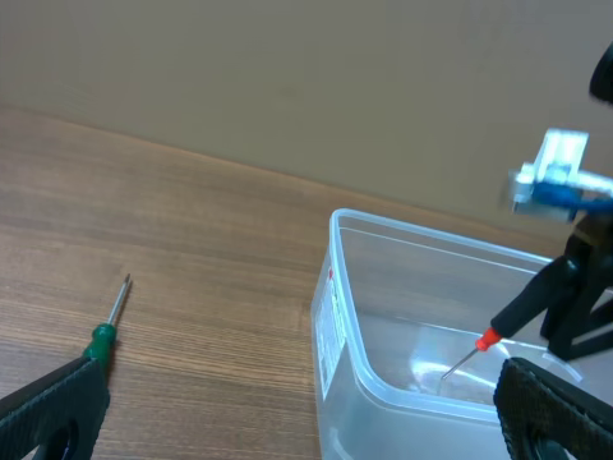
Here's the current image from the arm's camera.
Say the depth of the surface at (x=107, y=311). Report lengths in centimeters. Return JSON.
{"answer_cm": 30.9}

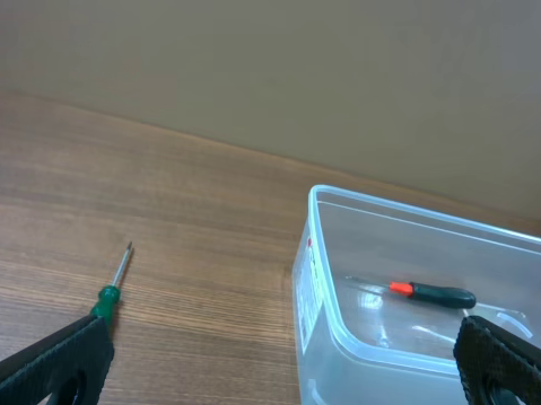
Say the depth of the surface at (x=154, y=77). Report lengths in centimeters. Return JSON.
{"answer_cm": 56.1}

